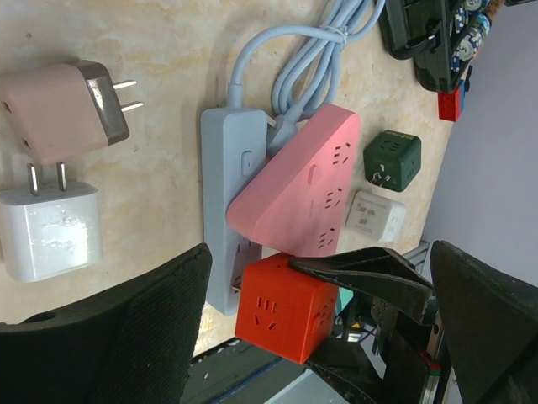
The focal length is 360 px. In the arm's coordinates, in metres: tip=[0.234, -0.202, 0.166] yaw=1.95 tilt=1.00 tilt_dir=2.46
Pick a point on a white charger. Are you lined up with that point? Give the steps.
White charger: pixel (48, 214)
Spot straight below the gripper: (127, 169)
Error right in the picture ≈ -0.054 m
Error up in the picture ≈ -0.001 m
Picture right, in the arm's axes = (cos(yaw), sin(yaw)) = (cos(1.95), sin(1.95)) = (-0.370, 0.929)
Picture up, in the arm's axes = (-sin(yaw), cos(yaw)) = (-0.929, -0.370)
Move = error right * picture right + error up * picture up = -0.054 * (-0.370, 0.929) + (-0.001) * (-0.929, -0.370) = (0.021, -0.050) m
Goal = tip + move = (0.234, -0.202) + (0.021, -0.050) = (0.255, -0.252) m
Distance to move = sqrt(0.021^2 + (-0.050)^2) = 0.054 m
Lined up (within 0.02 m)? 0.054 >= 0.02, so no
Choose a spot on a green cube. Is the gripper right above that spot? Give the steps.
Green cube: pixel (392, 153)
Spot straight below the gripper: (127, 169)
Error right in the picture ≈ 0.303 m
Error up in the picture ≈ -0.059 m (as if seen from straight overhead; perspective puts the point's pixel above the landing spot)
Picture right, in the arm's axes = (cos(yaw), sin(yaw)) = (cos(1.95), sin(1.95)) = (-0.370, 0.929)
Picture up, in the arm's axes = (-sin(yaw), cos(yaw)) = (-0.929, -0.370)
Move = error right * picture right + error up * picture up = 0.303 * (-0.370, 0.929) + (-0.059) * (-0.929, -0.370) = (-0.057, 0.303) m
Goal = tip + move = (0.234, -0.202) + (-0.057, 0.303) = (0.177, 0.101) m
Distance to move = sqrt((-0.057)^2 + 0.303^2) = 0.308 m
Lined up (within 0.02 m)? 0.308 >= 0.02, so no
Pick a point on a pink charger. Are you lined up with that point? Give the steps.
Pink charger: pixel (286, 212)
Spot straight below the gripper: (127, 169)
Error right in the picture ≈ 0.081 m
Error up in the picture ≈ -0.044 m
Picture right, in the arm's axes = (cos(yaw), sin(yaw)) = (cos(1.95), sin(1.95)) = (-0.370, 0.929)
Picture up, in the arm's axes = (-sin(yaw), cos(yaw)) = (-0.929, -0.370)
Move = error right * picture right + error up * picture up = 0.081 * (-0.370, 0.929) + (-0.044) * (-0.929, -0.370) = (0.011, 0.092) m
Goal = tip + move = (0.234, -0.202) + (0.011, 0.092) = (0.245, -0.110) m
Distance to move = sqrt(0.011^2 + 0.092^2) = 0.093 m
Lined up (within 0.02 m)? 0.093 >= 0.02, so no
